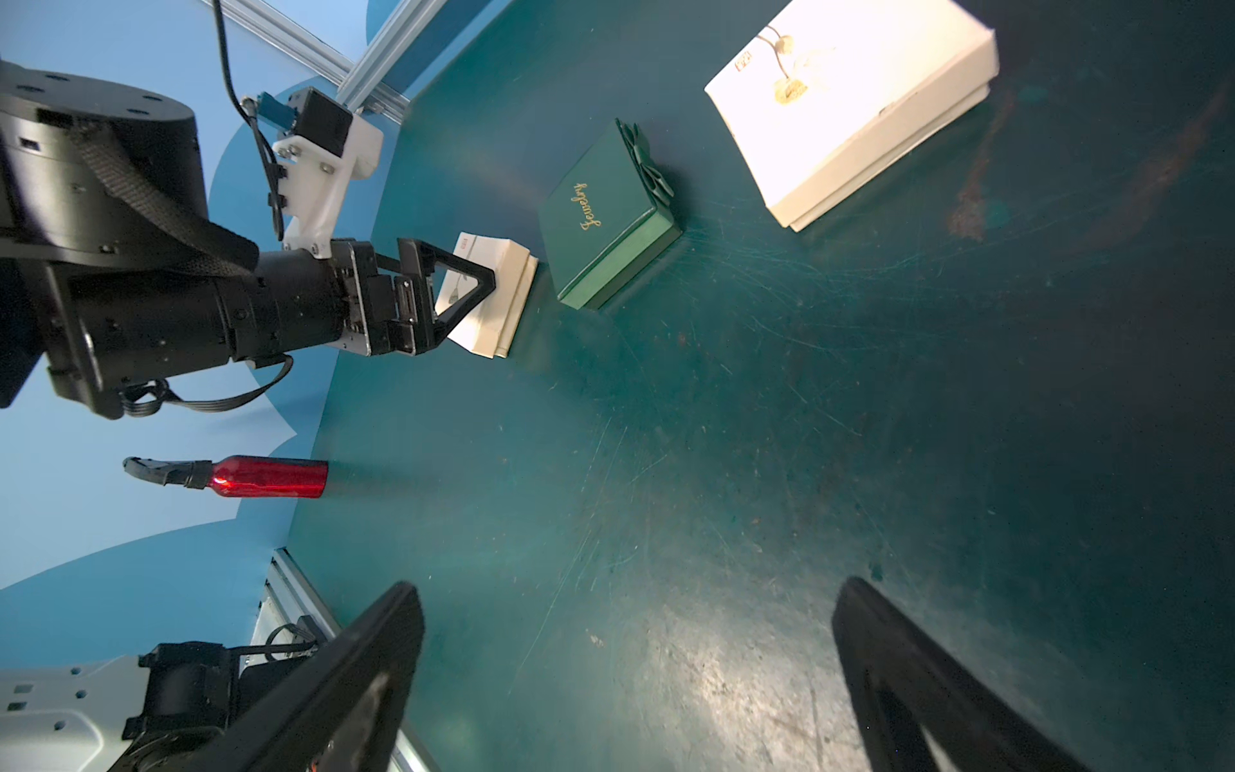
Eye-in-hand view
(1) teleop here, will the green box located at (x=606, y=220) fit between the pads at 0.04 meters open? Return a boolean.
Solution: False
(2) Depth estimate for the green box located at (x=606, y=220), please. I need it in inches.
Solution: About 10.4 inches.
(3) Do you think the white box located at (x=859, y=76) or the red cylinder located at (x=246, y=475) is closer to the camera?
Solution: The white box.
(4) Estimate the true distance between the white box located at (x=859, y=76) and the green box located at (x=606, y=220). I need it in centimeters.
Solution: About 13.9 centimeters.
